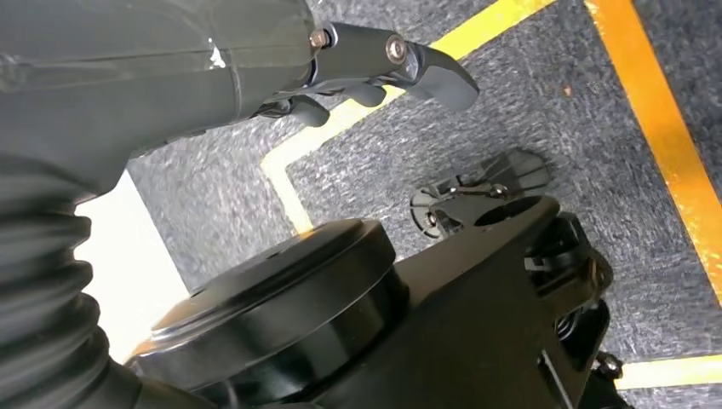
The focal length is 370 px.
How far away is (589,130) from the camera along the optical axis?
1.763 feet

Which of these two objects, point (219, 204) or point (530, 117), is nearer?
point (530, 117)

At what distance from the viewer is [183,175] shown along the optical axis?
3.035 ft

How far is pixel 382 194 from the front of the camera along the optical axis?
27.73 inches

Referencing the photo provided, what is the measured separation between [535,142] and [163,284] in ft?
3.46

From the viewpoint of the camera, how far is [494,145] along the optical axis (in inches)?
23.56

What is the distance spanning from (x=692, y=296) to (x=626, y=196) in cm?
17.5

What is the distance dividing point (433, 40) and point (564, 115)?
23.4cm

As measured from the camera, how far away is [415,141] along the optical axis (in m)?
0.65

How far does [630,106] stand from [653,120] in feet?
0.12

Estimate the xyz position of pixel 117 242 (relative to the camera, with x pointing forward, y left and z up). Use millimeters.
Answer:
(1036, 688, -99)

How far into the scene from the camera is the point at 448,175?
0.64 meters

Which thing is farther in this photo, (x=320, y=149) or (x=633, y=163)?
(x=320, y=149)

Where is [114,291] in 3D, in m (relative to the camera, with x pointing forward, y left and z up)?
(1.025, 0.691, -0.237)

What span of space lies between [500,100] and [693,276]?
14.89 inches

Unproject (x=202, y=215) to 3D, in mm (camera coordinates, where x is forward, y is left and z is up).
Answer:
(931, 401, -20)

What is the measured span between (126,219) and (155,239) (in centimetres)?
9.4

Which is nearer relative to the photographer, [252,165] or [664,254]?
[664,254]

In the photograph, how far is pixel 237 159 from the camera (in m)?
0.84

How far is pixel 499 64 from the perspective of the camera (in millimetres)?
567

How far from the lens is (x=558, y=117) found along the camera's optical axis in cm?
55.0
